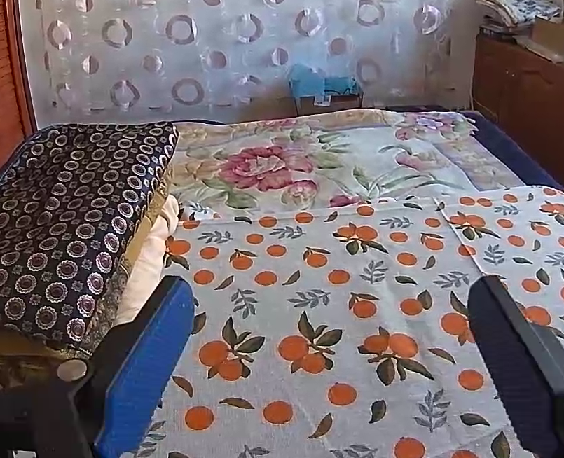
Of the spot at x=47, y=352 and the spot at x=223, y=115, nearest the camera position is the spot at x=47, y=352.
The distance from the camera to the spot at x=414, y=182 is 42.0 in.
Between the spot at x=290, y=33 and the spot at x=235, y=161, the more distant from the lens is the spot at x=290, y=33.
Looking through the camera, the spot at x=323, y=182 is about 42.8 in away.
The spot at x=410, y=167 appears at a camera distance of 44.7 in.
